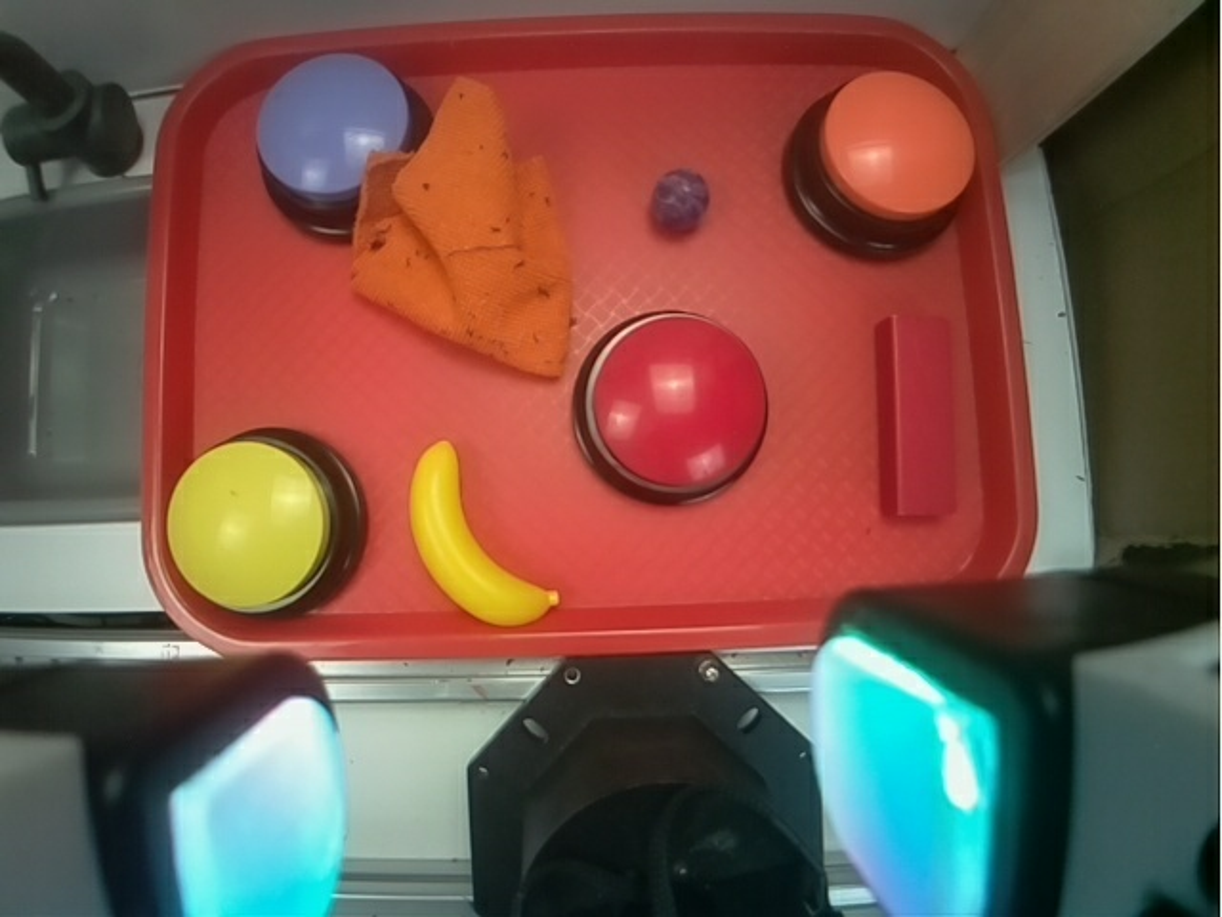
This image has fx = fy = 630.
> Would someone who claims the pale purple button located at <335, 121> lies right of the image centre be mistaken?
yes
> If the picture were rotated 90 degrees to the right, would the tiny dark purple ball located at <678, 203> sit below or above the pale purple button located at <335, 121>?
below
